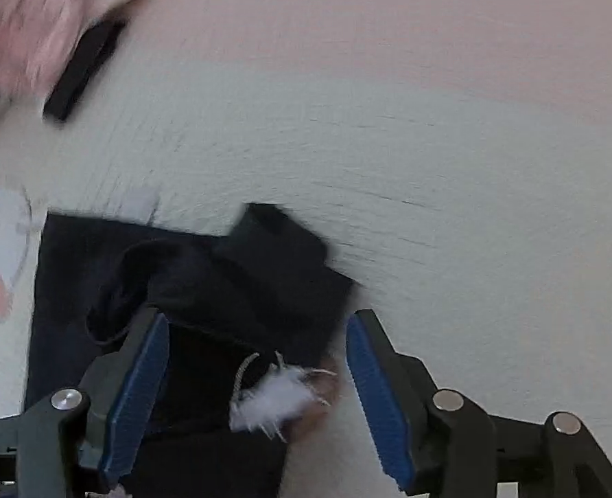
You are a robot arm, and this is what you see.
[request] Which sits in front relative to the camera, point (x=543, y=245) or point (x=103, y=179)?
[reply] Point (x=543, y=245)
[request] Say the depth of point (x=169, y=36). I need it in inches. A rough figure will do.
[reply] 9 in
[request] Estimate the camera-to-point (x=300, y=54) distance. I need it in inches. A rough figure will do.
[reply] 8 in
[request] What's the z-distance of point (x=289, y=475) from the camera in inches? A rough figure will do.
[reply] 6 in
